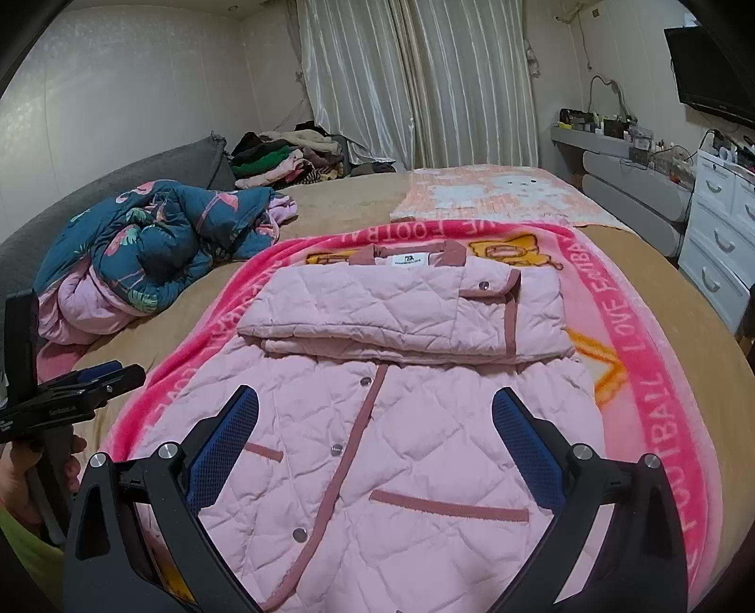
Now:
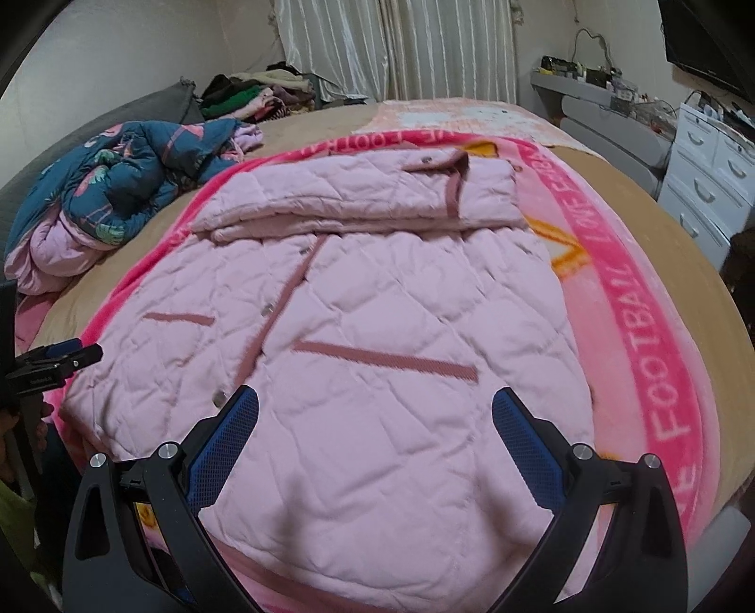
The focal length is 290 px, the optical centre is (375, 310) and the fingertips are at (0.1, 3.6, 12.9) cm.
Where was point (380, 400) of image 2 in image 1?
[452, 545]
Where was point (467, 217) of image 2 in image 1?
[523, 352]
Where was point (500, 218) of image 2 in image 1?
[553, 351]
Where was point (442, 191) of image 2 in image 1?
[501, 327]
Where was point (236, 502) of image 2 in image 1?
out of view
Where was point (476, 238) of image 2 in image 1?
[529, 373]
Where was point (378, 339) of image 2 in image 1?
[448, 490]
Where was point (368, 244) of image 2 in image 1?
[430, 379]
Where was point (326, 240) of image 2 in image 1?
[387, 371]
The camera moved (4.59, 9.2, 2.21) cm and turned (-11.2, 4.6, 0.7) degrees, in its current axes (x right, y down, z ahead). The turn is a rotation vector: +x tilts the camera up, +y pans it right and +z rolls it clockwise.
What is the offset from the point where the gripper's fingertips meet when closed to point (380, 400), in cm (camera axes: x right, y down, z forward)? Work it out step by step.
Match in image 1: (452, 545)
Lens distortion: too large to triangulate
Estimated depth ≈ 18.5 cm
Right of the camera ≈ 0.3 cm
Down from the camera ≈ 6.0 cm
From the fingertips = (right, down, depth) - fingertips = (0.3, 6.0, 18.5) - (0.1, 3.6, 12.9) = (0.2, 2.4, 5.6) cm
Between the fingers? no
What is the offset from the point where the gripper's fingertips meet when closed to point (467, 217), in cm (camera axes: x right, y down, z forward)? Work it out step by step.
Match in image 1: (523, 352)
Lens distortion: too large to triangulate
Estimated depth ≈ 30.8 cm
Right of the camera ≈ 10.5 cm
Down from the camera ≈ -10.6 cm
From the fingertips = (right, down, depth) - fingertips = (10.5, -10.6, 30.8) - (0.1, 3.6, 12.9) = (10.4, -14.2, 17.9) cm
Between the fingers? no
